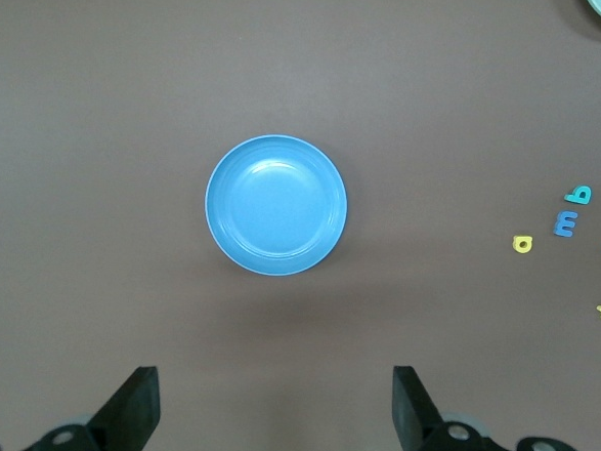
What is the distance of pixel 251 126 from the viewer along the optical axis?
55.8 cm

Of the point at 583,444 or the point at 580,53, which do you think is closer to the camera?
the point at 580,53

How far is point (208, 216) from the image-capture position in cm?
55.4

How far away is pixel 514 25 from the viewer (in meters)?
0.530

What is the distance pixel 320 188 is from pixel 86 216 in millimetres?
348

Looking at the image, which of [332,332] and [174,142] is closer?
[174,142]

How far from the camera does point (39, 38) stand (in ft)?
1.779

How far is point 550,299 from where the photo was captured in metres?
0.594

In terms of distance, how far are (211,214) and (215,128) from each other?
122mm

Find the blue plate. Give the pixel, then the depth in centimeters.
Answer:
(276, 205), 57.1 centimeters

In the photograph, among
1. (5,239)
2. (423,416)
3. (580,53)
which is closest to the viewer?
(423,416)

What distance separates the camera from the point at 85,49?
544 millimetres

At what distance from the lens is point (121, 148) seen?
0.566 m

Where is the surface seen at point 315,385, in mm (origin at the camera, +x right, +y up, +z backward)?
(24, -252, -622)

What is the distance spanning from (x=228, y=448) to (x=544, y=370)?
517 millimetres

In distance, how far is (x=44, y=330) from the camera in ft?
2.014

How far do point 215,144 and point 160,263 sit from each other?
0.197 metres

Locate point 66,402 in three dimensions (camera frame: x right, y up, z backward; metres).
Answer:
(-0.377, -0.284, -0.634)
